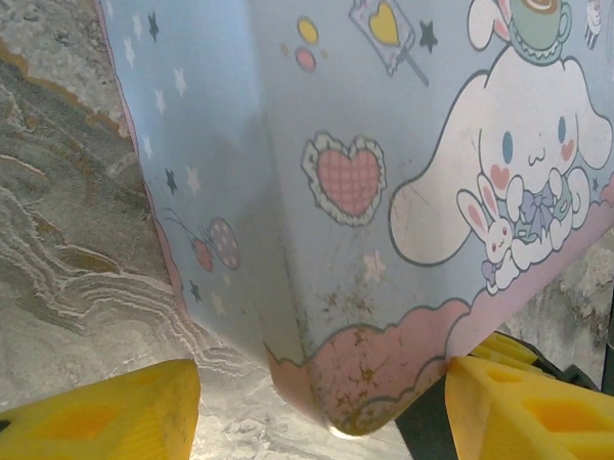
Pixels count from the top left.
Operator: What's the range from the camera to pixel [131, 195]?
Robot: That's 4.6 inches.
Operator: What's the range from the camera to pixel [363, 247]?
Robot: That's 2.7 inches.
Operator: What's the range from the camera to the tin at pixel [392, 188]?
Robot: That's 2.8 inches.
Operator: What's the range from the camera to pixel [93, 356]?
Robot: That's 4.5 inches.
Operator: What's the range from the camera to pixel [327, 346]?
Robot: That's 2.6 inches.
